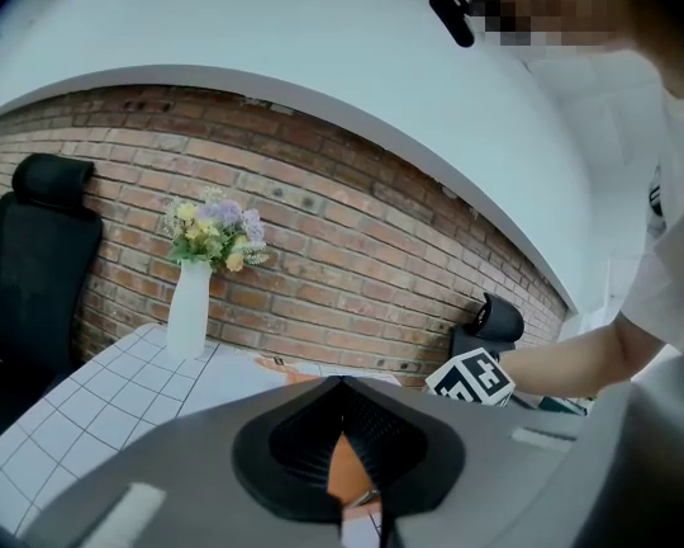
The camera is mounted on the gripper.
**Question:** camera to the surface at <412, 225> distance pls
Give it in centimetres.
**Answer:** approximately 59.2 cm

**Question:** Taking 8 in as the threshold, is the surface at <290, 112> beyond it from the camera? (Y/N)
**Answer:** Y

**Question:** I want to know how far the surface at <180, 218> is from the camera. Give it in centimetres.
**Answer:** approximately 28.2 cm

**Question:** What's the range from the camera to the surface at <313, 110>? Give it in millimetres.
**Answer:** approximately 406 mm

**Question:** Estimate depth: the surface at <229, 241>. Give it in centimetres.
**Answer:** approximately 36.5 cm

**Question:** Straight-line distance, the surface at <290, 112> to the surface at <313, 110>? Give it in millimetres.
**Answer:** approximately 95 mm

